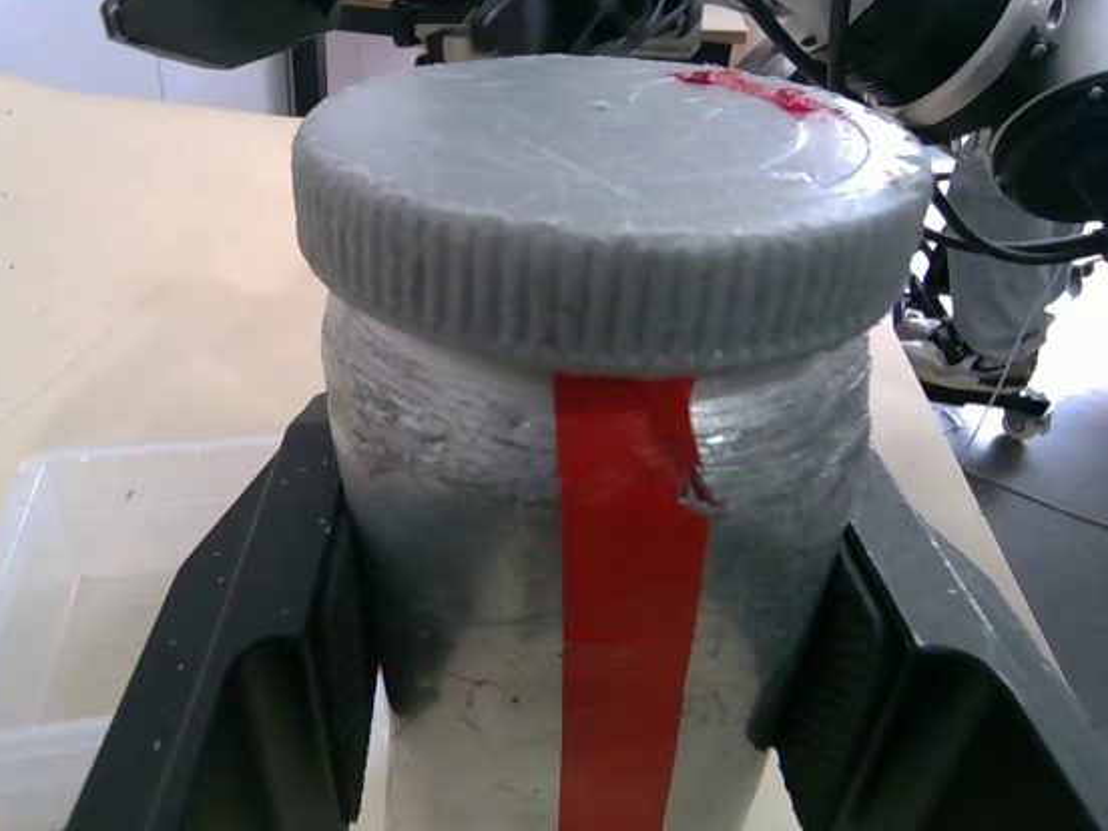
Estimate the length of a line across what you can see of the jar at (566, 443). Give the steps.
True size: about 4.2 cm
Endpoints: (336, 443), (866, 443)
Apparent size = 866 - 336 = 530 px
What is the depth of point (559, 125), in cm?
6.5
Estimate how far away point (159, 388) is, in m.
0.382
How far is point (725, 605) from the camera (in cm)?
5.9
